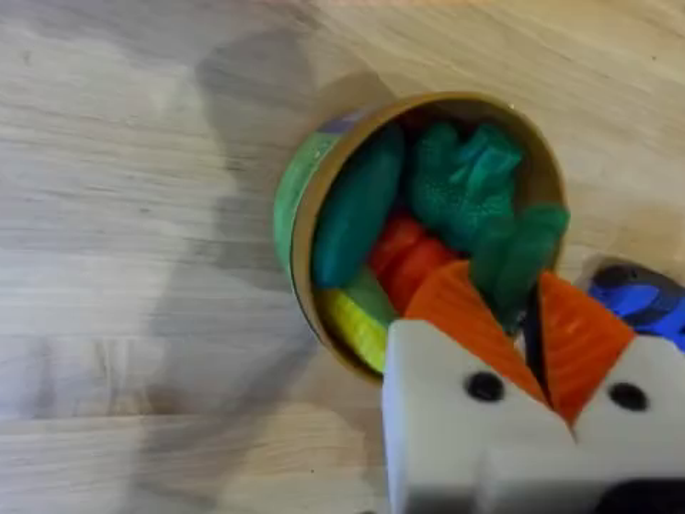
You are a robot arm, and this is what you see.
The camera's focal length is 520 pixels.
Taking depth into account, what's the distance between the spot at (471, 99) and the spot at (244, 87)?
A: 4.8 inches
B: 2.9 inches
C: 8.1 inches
A
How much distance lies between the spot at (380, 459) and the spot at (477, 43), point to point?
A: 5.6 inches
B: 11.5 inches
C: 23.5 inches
B
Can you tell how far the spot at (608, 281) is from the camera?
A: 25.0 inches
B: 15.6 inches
B
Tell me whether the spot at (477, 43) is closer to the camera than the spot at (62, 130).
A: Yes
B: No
B
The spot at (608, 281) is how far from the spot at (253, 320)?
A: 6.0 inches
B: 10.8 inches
B
